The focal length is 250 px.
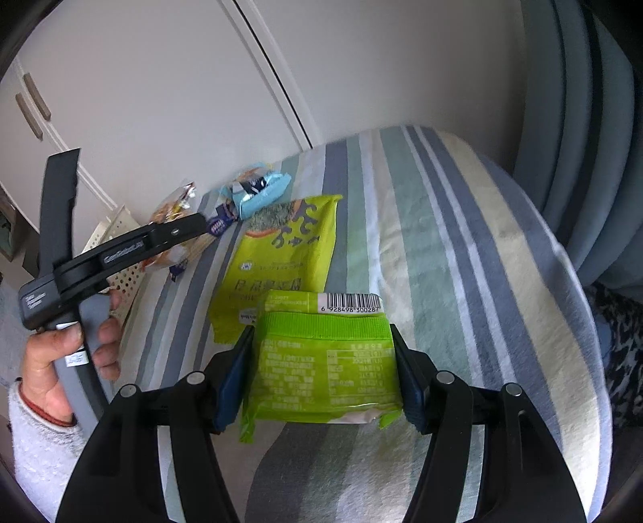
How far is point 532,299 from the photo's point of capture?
125mm

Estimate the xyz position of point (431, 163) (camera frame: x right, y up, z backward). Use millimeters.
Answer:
(124, 113, -240)

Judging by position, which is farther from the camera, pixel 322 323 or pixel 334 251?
pixel 334 251

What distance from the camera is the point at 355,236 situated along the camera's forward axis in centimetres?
21.9

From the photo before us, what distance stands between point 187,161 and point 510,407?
465 mm

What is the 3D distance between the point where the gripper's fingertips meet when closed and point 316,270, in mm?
49

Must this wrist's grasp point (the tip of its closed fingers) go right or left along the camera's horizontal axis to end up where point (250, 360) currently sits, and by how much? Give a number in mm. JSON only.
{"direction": "left", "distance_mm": 30}

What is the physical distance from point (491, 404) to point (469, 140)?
1.343 feet

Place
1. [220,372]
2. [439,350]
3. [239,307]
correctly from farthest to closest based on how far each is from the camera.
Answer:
1. [239,307]
2. [439,350]
3. [220,372]

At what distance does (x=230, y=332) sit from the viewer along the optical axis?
0.571 feet

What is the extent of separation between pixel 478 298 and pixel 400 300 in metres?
0.057

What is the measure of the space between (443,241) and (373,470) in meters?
0.168

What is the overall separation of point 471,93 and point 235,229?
1.310ft

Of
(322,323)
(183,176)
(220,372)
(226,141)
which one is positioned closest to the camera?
(220,372)

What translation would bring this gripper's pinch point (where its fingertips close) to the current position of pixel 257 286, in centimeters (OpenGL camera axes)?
(-4.6, 2.1, -4.6)

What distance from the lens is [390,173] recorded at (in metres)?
0.254

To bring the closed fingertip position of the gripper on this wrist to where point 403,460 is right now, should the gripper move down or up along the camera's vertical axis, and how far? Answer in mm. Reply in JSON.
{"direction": "down", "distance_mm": 54}

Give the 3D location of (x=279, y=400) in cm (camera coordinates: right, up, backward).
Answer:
(-1.5, -5.0, -8.1)

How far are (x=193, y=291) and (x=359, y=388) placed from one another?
0.241 metres

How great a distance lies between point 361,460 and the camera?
0.302 ft

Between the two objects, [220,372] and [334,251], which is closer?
[220,372]

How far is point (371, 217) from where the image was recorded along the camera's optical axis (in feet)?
0.739

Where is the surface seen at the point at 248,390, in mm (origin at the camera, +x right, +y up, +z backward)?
(-28, -48, -85)

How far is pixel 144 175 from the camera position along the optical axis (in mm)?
351

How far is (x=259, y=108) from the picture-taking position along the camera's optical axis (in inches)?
11.55

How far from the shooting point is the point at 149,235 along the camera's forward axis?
0.126 metres

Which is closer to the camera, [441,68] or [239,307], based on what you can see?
[239,307]
